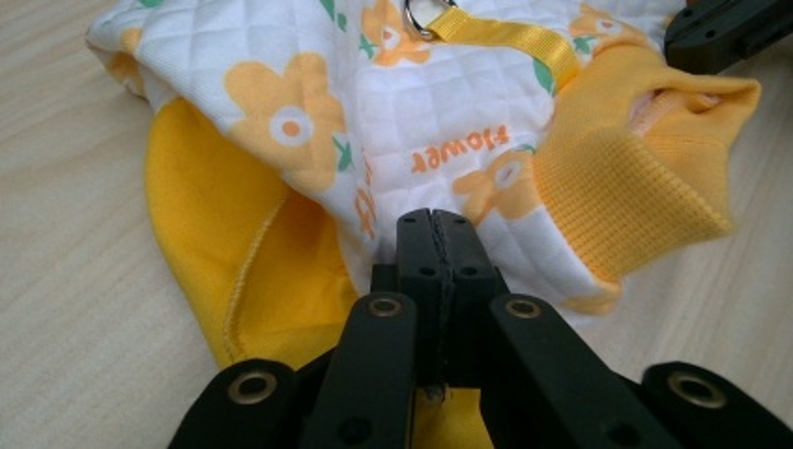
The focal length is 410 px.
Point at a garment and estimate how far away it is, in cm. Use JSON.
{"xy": [337, 124], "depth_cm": 8.1}
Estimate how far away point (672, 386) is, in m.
0.056
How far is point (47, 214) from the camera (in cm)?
10.7
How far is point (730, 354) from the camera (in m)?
0.120
